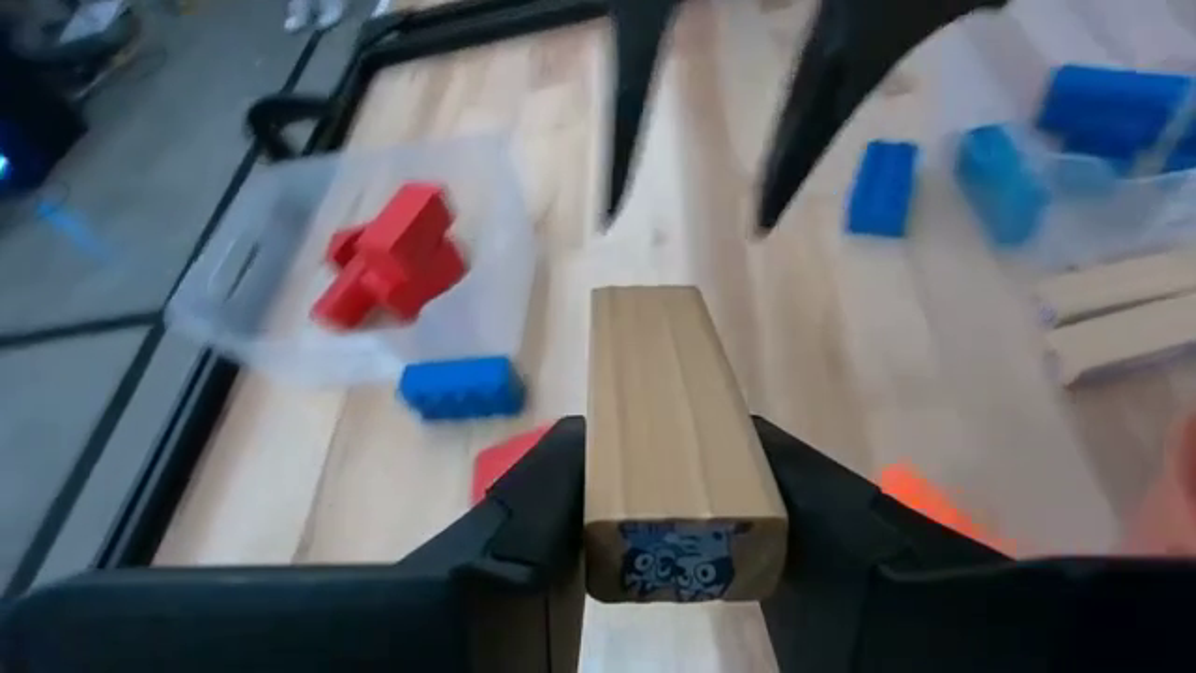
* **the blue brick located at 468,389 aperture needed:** 35 mm
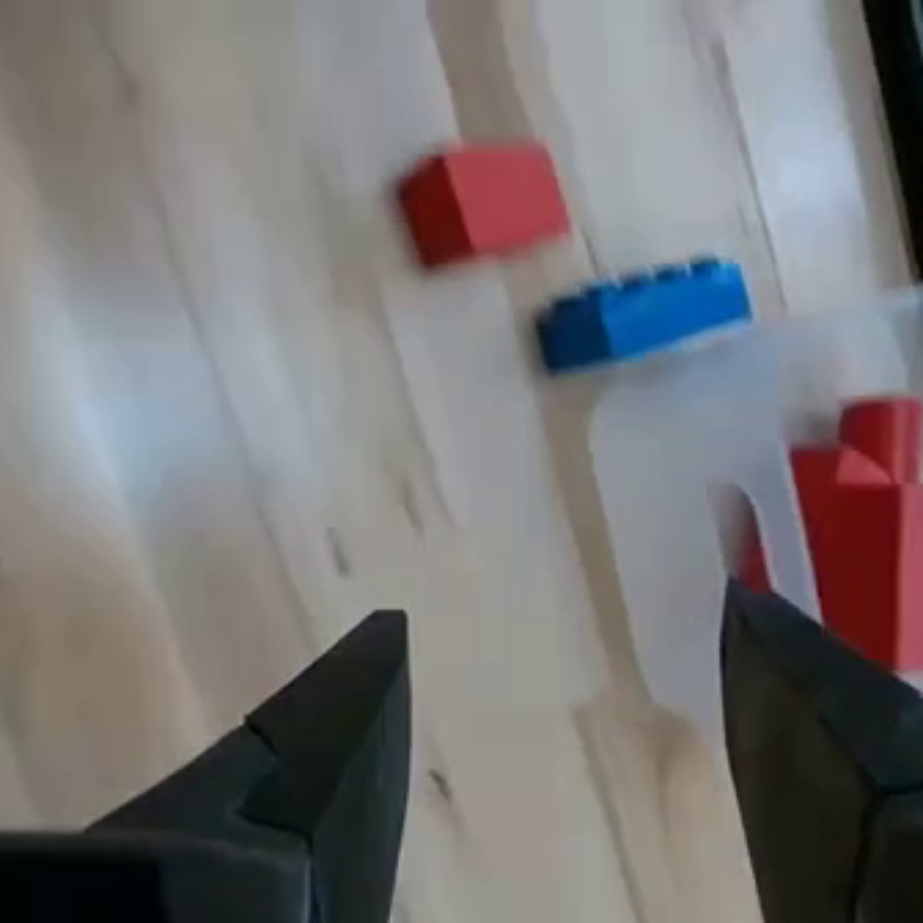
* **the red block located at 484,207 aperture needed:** 31 mm
